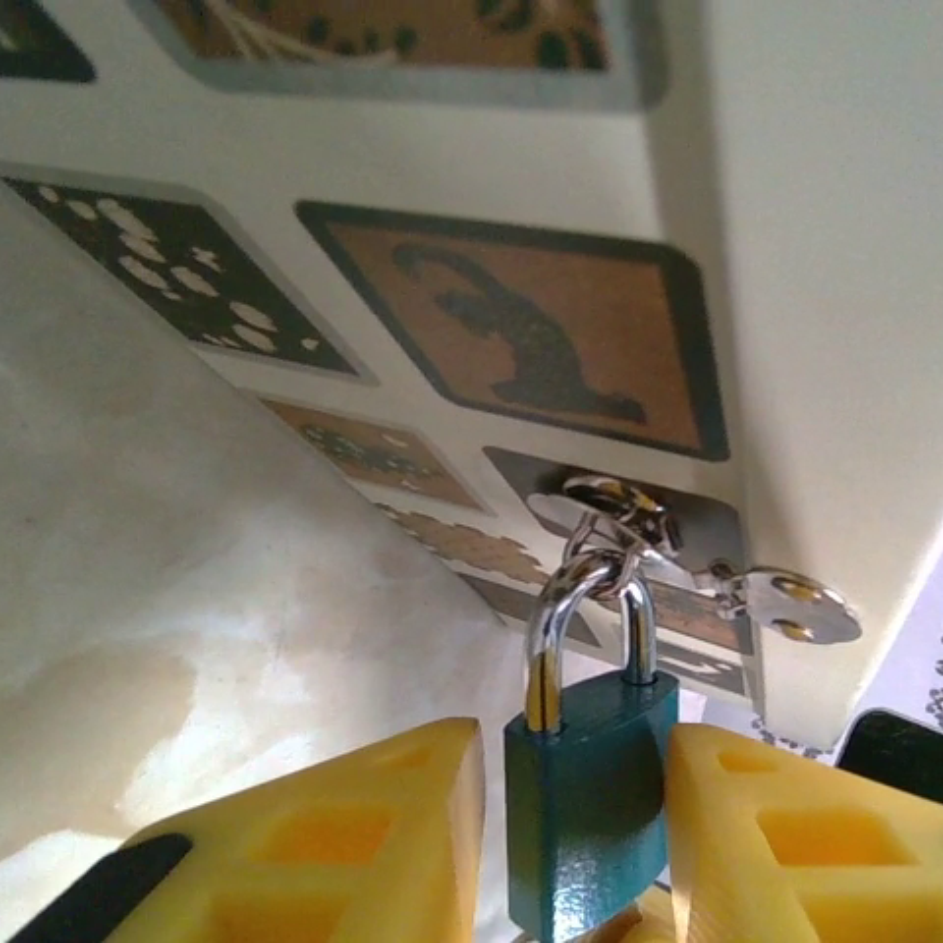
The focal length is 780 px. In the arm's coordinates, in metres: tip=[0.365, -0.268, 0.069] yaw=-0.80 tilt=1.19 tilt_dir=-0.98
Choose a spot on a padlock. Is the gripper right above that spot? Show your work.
Padlock: at (584, 751)
Going straight down, the gripper lands at: (575, 760)
Error right in the picture ≈ -0.003 m
Error up in the picture ≈ 0.007 m
Picture right, in the arm's axes = (cos(yaw), sin(yaw)) = (cos(-0.80), sin(-0.80)) = (0.697, -0.717)
Picture up, in the arm's axes = (-sin(yaw), cos(yaw)) = (0.717, 0.697)
Move = error right · picture right + error up · picture up = -0.003 · (0.697, -0.717) + 0.007 · (0.717, 0.697) = (0.003, 0.007) m
Goal = tip + move = (0.365, -0.268) + (0.003, 0.007) = (0.368, -0.261) m
Length of the move = √(0.003² + 0.007²) = 0.008 m
Lined up (within 0.02 m)? 0.008 < 0.02, so yes
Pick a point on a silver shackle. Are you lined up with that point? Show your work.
Silver shackle: at (592, 570)
Going straight down, the gripper lands at: (575, 760)
Error right in the picture ≈ 0.010 m
Error up in the picture ≈ 0.023 m
Picture right, in the arm's axes = (cos(yaw), sin(yaw)) = (cos(-0.80), sin(-0.80)) = (0.697, -0.717)
Picture up, in the arm's axes = (-sin(yaw), cos(yaw)) = (0.717, 0.697)
Move = error right · picture right + error up · picture up = 0.010 · (0.697, -0.717) + 0.023 · (0.717, 0.697) = (0.023, 0.009) m
Goal = tip + move = (0.365, -0.268) + (0.023, 0.009) = (0.388, -0.259) m
Length of the move = √(0.023² + 0.009²) = 0.025 m
Lined up (within 0.02 m)? 0.025 ≥ 0.02, so no
